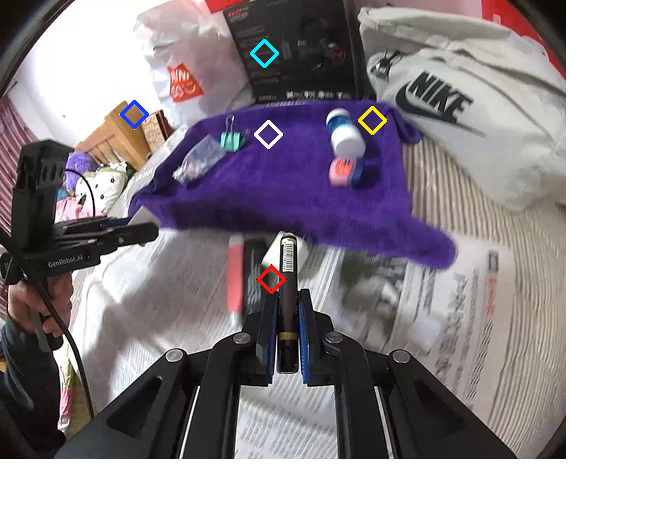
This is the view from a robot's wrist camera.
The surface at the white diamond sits 31 cm from the camera.
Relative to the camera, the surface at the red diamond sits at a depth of 18 cm.
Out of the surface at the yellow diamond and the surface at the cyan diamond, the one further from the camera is the surface at the cyan diamond.
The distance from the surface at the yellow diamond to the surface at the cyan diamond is 24 cm.
